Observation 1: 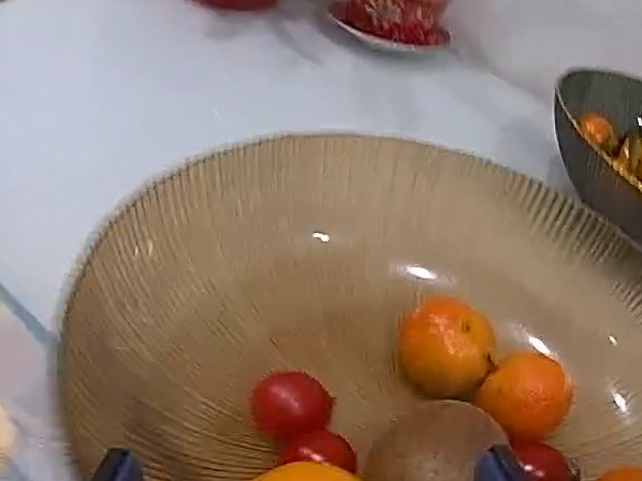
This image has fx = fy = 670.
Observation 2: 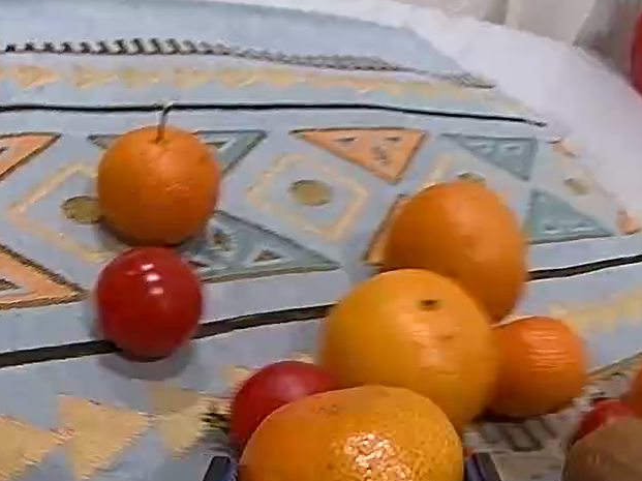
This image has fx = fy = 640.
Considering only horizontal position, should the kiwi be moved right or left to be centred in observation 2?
left

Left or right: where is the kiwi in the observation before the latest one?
right

